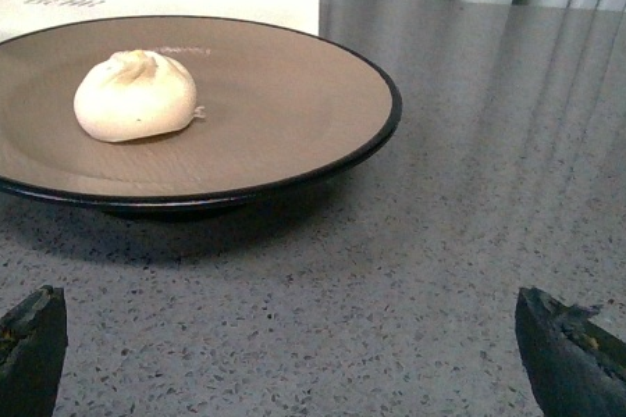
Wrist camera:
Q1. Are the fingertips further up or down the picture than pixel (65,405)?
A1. up

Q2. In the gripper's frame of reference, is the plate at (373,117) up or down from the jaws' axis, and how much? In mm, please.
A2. down 29 millimeters

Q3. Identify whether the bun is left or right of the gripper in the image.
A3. left

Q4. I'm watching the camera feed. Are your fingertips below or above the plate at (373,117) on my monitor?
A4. below

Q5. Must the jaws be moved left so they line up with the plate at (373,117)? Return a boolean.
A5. false

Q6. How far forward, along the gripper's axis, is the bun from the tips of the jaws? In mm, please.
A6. 160 millimeters

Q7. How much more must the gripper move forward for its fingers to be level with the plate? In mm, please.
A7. 151 millimeters

